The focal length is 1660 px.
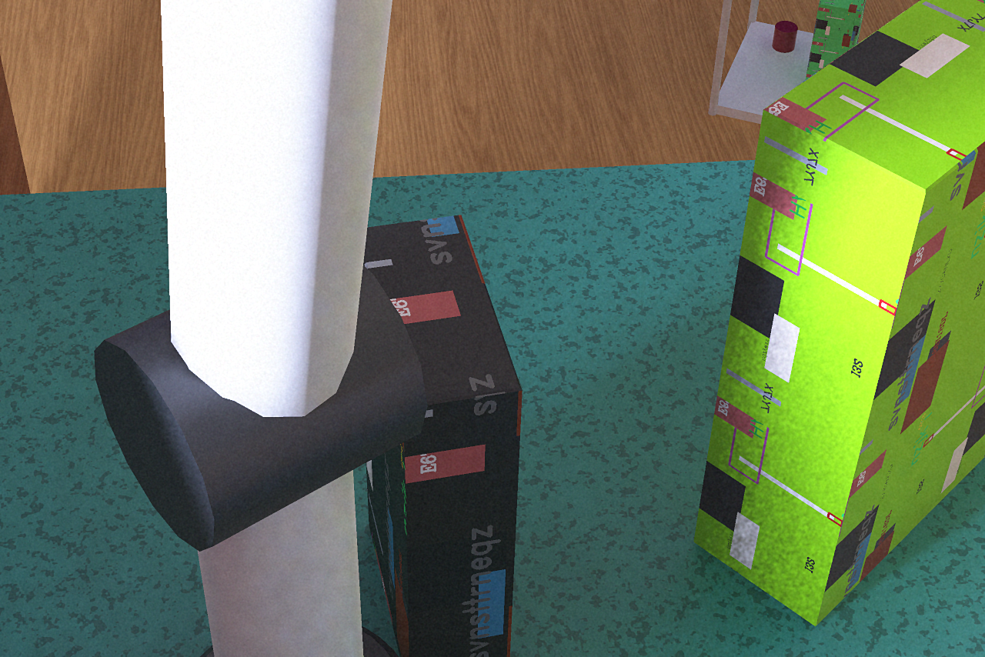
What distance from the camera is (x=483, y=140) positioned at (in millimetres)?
2431

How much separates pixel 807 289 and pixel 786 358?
0.114 ft

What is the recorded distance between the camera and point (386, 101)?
2.497 metres

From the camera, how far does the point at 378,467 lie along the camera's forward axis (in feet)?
2.028

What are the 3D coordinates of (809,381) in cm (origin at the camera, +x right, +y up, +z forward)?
(11.2, -1.9, 58.8)

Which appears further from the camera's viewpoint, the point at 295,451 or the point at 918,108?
the point at 918,108

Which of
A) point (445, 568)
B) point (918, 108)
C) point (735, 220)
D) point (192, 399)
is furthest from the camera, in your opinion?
point (735, 220)

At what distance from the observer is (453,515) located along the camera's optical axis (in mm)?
560

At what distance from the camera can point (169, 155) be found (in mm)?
389

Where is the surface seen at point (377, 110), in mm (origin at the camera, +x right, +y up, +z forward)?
(-27, 50, 384)

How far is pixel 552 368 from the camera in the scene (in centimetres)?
76.3

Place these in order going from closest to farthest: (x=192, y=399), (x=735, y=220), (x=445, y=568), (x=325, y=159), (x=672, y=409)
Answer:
1. (x=325, y=159)
2. (x=192, y=399)
3. (x=445, y=568)
4. (x=672, y=409)
5. (x=735, y=220)

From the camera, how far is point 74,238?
32.39 inches

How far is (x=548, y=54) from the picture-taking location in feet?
8.518

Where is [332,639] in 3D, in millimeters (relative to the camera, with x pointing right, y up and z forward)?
(-51, -100, 532)

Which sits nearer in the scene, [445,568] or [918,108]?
[918,108]

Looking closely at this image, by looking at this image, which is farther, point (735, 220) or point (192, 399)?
point (735, 220)

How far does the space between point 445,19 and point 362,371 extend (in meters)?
2.259

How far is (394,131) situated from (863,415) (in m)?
1.910

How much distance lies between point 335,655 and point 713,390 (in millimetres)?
275

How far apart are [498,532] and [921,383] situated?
165 mm

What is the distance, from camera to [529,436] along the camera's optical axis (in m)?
0.731

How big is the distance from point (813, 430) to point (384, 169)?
181.5cm
